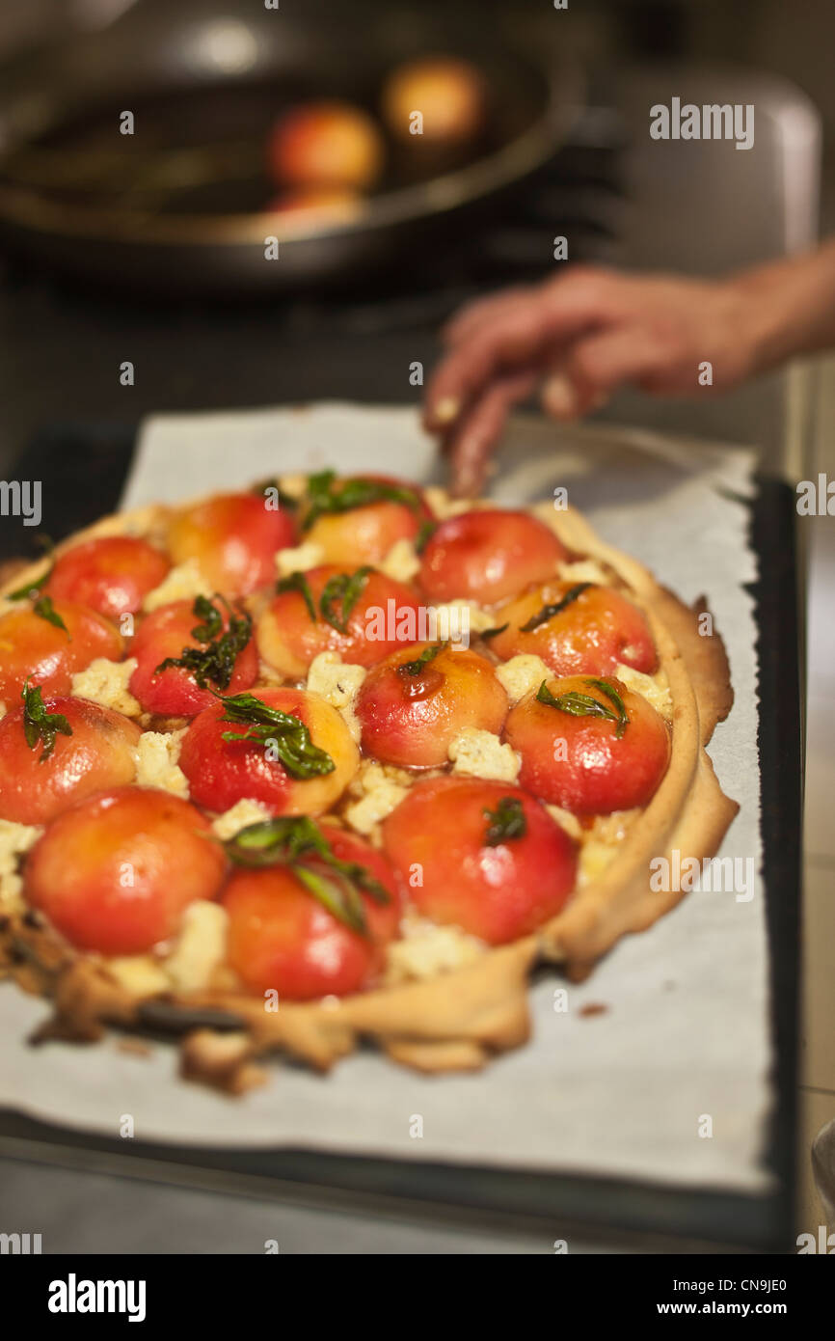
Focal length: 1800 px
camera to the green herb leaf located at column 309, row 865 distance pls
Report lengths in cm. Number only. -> 58.9
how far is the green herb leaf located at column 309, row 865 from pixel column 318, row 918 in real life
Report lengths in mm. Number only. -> 22
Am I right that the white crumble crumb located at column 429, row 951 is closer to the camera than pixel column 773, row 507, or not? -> yes
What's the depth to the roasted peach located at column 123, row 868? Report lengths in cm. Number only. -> 58.8
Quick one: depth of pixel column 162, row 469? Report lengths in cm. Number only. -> 86.8
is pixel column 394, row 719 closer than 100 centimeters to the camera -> yes
